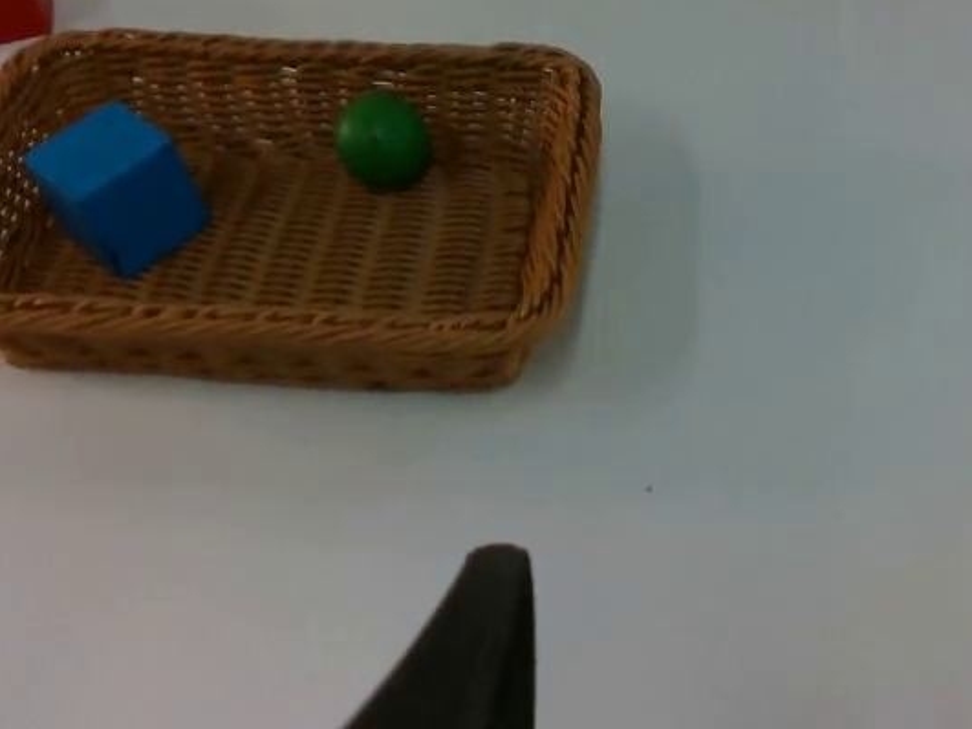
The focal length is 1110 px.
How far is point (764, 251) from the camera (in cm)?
52.3
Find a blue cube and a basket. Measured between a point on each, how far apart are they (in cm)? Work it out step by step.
Blue cube: pixel (116, 184), depth ≈ 48.2 cm
Basket: pixel (555, 218), depth ≈ 45.3 cm
Offset in the image plane ≈ 18.9 cm
Depth offset = 48.2 - 45.3 = 2.9 cm
Distance = √(offset in the image plane² + depth offset²) = √(18.9² + 2.9²) = 19.1 cm
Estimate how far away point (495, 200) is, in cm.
53.4
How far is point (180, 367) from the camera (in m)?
0.47
